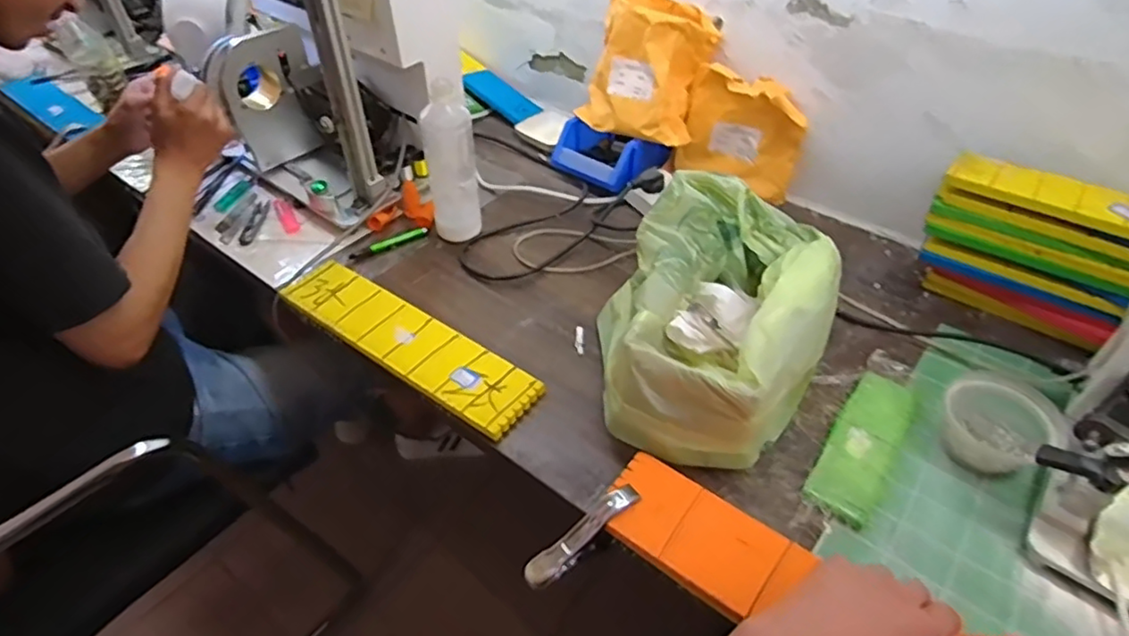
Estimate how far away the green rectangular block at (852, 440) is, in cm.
59.5
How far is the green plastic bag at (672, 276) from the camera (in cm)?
64.2
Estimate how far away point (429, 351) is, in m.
0.691
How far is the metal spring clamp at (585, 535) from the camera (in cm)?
53.1
